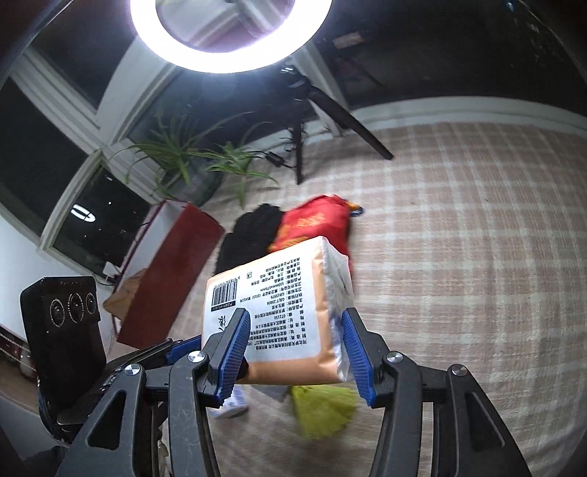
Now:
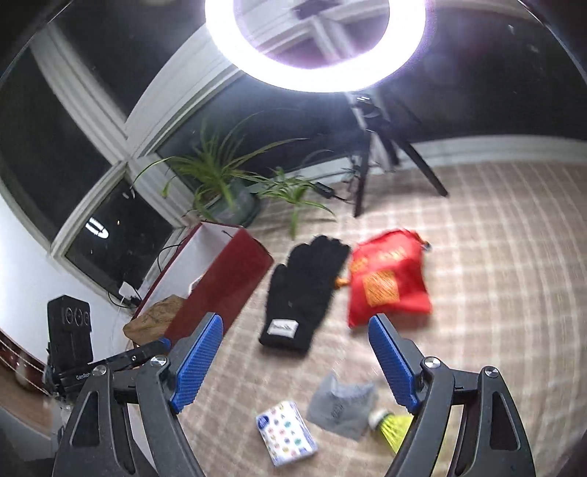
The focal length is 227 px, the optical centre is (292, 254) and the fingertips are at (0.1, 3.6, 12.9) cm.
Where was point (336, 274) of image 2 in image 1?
[271, 240]
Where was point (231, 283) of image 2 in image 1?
[185, 254]
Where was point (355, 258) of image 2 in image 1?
[281, 225]
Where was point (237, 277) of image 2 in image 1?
[191, 248]
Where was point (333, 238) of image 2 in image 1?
[274, 205]
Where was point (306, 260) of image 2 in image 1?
[246, 228]
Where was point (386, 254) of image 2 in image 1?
[305, 220]
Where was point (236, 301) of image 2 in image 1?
[192, 270]
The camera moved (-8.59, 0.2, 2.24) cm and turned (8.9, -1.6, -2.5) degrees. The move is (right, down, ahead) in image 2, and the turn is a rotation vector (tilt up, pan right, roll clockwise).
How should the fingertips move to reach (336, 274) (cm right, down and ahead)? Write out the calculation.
Match in image 1: (271, 240)
Lens distortion: small
Without the rotation = (271, 240) rotated by (-8.9, 1.6, 2.5) degrees = (277, 275)
Disparity in x = 277 − 336 = -59 px
Pixels from centre = 277 − 292 = -15 px
Depth = (focal length × move right − pixels from centre × move ahead) ÷ disparity = (227 × (-8.59) − (-15) × 2.24) ÷ (-59) = (-1949.93 − (-33.6)) ÷ (-59) = -1916.33 ÷ (-59) = 32.5 cm
Right of the camera = (x − centre x) × depth ÷ focal length = (336 − 292) × 32.5 ÷ 227 = 6.3 cm
Down from the camera = (y − centre y) × depth ÷ focal length = (274 − 254) × 32.5 ÷ 227 = 2.9 cm
From the fingertips = (right, down, depth) − fingertips = (6.3, 2.9, 32.5) − (0.1, 3.6, 12.9) = (6.2, -0.7, 19.6) cm
Between the fingers? no
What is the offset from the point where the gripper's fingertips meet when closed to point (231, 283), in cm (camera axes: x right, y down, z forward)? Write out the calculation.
Match in image 1: (185, 254)
Lens distortion: too large to triangulate
Estimated depth ≈ 35.9 cm
Right of the camera ≈ -10.0 cm
Down from the camera ≈ 4.7 cm
From the fingertips = (right, down, depth) − fingertips = (-10.0, 4.7, 35.9) − (0.1, 3.6, 12.9) = (-10.1, 1.1, 23.0) cm
Between the fingers? no
